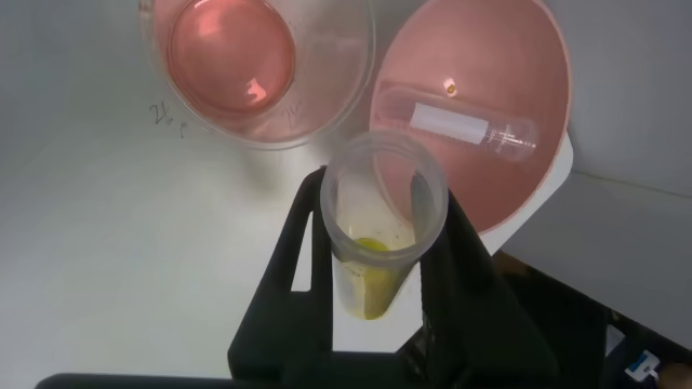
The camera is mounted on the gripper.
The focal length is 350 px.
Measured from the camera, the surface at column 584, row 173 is 372mm away.
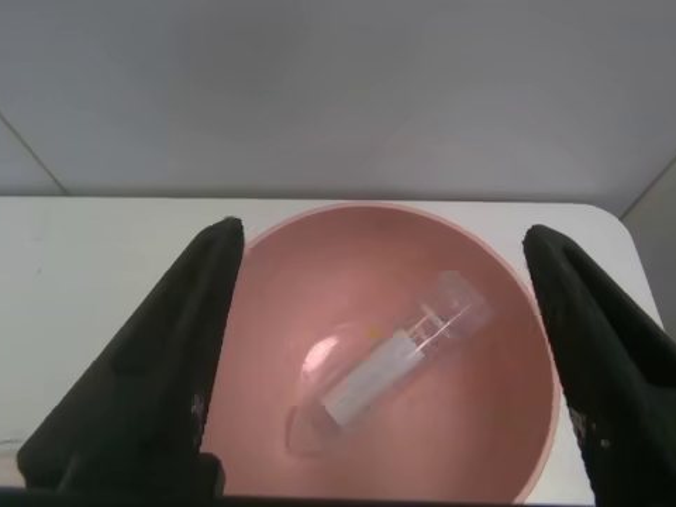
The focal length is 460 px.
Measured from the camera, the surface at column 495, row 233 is 297mm away.
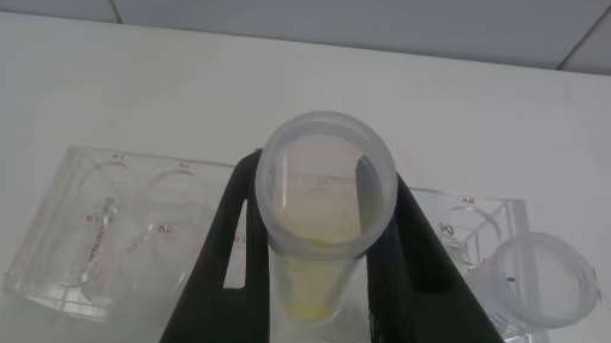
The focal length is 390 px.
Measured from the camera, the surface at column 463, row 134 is 310mm away.
